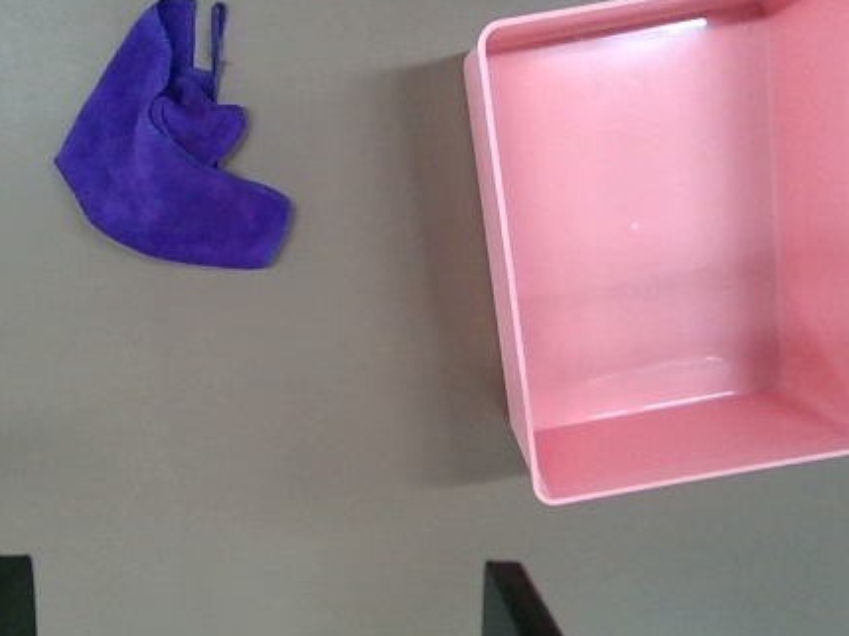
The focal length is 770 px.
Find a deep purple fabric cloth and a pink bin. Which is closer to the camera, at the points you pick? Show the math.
Deep purple fabric cloth: pixel (151, 135), depth ≈ 51.2 cm
Pink bin: pixel (678, 145), depth ≈ 56.6 cm
Compare the depths: 51.2 < 56.6
Closer: deep purple fabric cloth
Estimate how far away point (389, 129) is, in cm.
56.5
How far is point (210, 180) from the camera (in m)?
0.549
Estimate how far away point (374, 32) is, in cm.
55.0
